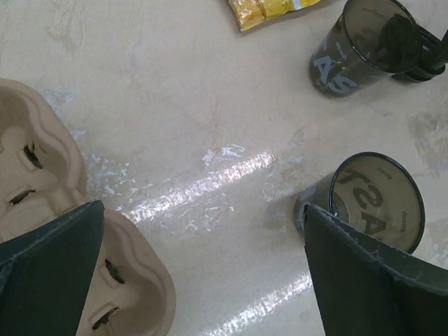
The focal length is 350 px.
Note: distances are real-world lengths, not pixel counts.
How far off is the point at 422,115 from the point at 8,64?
1.533ft

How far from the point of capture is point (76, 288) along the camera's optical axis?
0.121m

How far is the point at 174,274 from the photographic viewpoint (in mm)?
314

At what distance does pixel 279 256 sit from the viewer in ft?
1.131

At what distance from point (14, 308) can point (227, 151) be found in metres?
0.281

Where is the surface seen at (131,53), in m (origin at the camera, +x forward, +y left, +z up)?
(0.350, 0.094, 0.116)

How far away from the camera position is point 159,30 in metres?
0.365

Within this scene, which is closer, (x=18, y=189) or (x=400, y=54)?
(x=18, y=189)

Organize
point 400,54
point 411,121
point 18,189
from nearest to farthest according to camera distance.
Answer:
point 18,189
point 400,54
point 411,121

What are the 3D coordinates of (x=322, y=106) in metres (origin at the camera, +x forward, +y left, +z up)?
(0.401, -0.113, 0.071)

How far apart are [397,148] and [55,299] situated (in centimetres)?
40.9

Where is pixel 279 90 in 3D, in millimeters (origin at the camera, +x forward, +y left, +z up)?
(390, -62, 87)

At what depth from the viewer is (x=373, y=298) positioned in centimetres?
8.3

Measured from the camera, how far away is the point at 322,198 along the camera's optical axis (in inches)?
11.21

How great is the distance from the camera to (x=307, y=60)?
410mm

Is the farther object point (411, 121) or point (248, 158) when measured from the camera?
point (411, 121)

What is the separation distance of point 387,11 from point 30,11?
356mm

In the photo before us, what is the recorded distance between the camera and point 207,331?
12.22 inches

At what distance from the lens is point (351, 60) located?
0.324 m

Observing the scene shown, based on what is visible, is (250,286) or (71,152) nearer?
(71,152)

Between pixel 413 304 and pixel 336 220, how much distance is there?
2.09 inches

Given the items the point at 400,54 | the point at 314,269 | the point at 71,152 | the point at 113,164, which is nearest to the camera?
the point at 314,269

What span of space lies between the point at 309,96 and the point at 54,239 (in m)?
0.347
